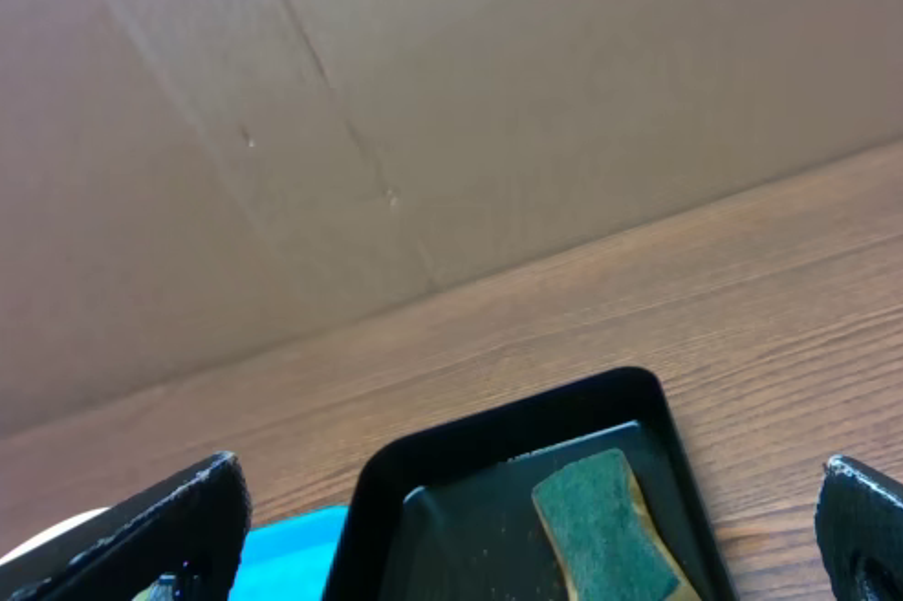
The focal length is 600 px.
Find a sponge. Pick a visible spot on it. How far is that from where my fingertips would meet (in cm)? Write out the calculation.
Where the fingertips would meet: at (528, 487), depth ≈ 9.5 cm
Sponge: at (618, 565), depth ≈ 25.2 cm
Forward = object depth - fingertip depth = 25.2 - 9.5 = 15.7 cm
Right of the fingertips ≈ 3.8 cm
Down from the fingertips ≈ 9.2 cm
Total distance = sqrt(forward^2 + right^2 + down^2) = sqrt(15.7^2 + 3.8^2 + 9.2^2) = 18.6 cm
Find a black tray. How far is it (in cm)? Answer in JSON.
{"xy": [444, 539], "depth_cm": 33.9}
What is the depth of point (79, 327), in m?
0.707
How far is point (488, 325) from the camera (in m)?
0.554
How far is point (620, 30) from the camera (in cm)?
53.3
